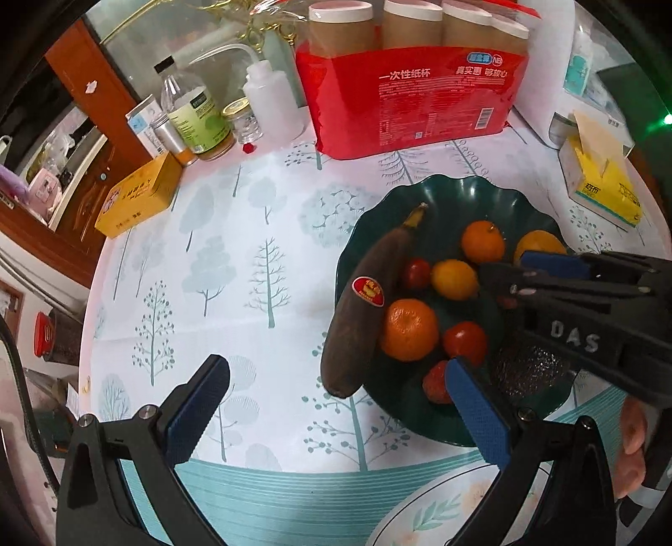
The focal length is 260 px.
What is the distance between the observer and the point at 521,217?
204mm

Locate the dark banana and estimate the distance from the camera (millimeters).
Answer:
[365,302], 166 millimeters

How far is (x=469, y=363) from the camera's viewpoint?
0.315 ft

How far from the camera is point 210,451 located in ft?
0.616

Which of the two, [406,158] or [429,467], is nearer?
[429,467]

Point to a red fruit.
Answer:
(434, 382)

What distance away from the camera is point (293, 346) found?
0.216 metres

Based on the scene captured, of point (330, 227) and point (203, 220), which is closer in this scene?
point (330, 227)

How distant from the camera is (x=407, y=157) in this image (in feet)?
0.913

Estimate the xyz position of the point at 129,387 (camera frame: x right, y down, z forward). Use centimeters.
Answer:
(-25.7, 12.8, 22.8)

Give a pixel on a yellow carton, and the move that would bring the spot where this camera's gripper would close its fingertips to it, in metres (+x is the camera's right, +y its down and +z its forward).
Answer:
(134, 201), offset (-0.313, -0.165, 0.168)

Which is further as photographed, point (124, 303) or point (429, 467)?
point (124, 303)

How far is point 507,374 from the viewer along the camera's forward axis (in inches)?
5.56

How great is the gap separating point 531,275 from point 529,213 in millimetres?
159

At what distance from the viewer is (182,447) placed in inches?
2.48

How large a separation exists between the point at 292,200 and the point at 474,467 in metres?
0.322

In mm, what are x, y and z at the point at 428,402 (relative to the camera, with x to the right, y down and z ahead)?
(69, 87, 168)

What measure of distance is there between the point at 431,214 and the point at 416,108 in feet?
0.402

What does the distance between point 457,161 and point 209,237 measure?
12.48 inches

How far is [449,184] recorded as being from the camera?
22.4cm

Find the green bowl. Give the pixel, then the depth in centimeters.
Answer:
(453,197), 22.5 centimeters
